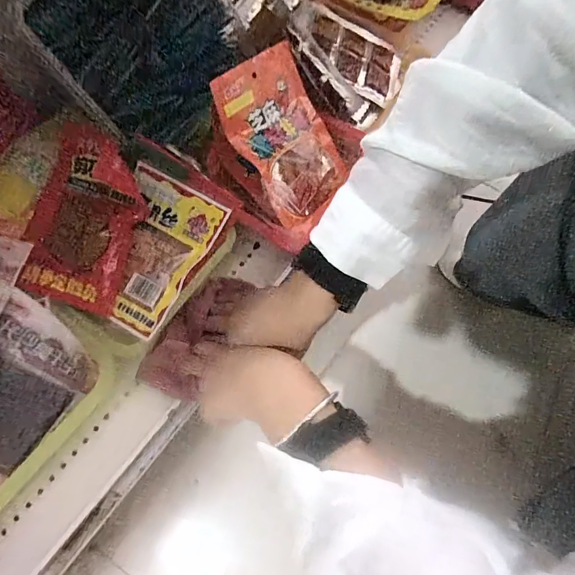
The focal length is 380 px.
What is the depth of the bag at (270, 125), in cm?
39.8
